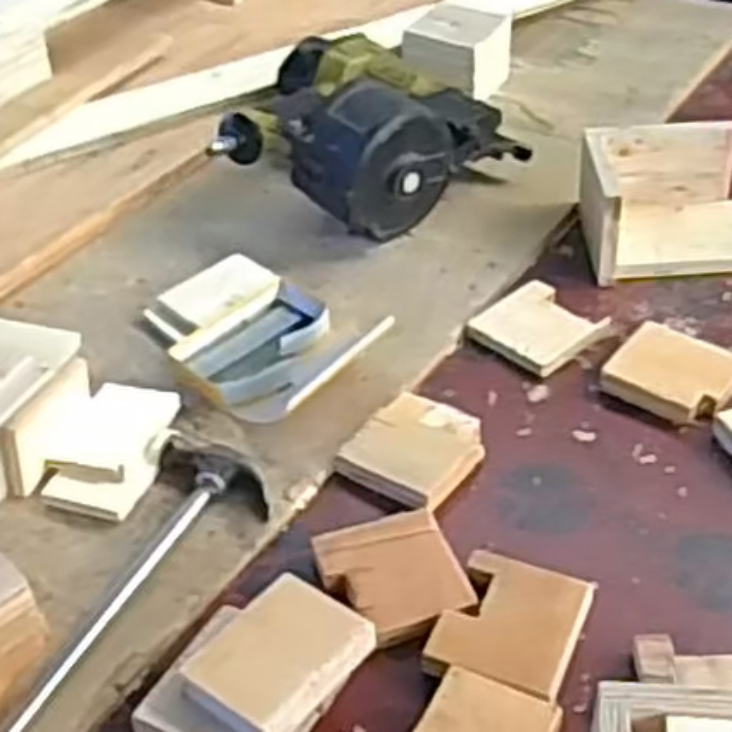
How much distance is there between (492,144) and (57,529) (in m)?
0.55

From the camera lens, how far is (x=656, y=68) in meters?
1.27

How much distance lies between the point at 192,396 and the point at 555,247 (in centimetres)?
36.9

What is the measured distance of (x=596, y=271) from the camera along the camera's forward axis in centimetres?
99.3

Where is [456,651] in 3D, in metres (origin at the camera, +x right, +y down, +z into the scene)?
(0.055, 0.172, 0.690)

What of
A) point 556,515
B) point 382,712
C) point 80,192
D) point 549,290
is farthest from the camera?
point 80,192

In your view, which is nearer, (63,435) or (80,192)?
(63,435)

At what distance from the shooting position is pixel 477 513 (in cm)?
80.5

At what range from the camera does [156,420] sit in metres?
0.86

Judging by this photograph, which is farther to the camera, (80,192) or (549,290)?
(80,192)

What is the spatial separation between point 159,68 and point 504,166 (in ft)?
1.28

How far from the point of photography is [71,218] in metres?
1.06

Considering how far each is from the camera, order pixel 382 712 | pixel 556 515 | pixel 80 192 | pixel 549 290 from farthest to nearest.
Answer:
1. pixel 80 192
2. pixel 549 290
3. pixel 556 515
4. pixel 382 712

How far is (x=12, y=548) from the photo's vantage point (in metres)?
0.81

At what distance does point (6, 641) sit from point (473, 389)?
1.292 feet

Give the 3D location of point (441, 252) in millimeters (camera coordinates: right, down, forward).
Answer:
(68, -101, 1028)

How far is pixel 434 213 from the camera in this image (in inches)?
42.25

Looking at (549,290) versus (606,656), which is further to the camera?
(549,290)

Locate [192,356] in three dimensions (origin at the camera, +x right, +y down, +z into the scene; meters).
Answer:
(-0.133, -0.007, 0.898)

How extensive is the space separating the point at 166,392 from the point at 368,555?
23.0cm

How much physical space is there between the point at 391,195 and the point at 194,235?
185mm

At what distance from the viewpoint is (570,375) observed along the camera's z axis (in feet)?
2.96

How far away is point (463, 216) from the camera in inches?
41.95
